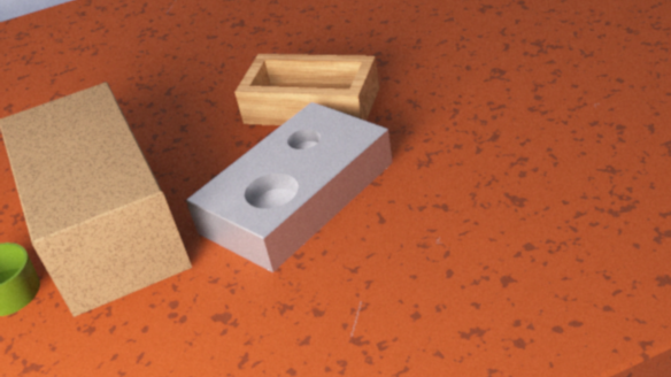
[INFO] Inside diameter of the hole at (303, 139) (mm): 18
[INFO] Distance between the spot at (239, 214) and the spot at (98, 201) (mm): 65
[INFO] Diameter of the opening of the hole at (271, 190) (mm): 27
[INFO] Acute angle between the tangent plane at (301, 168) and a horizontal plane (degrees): 0
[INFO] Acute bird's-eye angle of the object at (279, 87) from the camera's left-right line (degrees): 16
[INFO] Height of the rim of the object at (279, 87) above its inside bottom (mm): 16
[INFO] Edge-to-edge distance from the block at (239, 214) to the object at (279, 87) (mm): 7
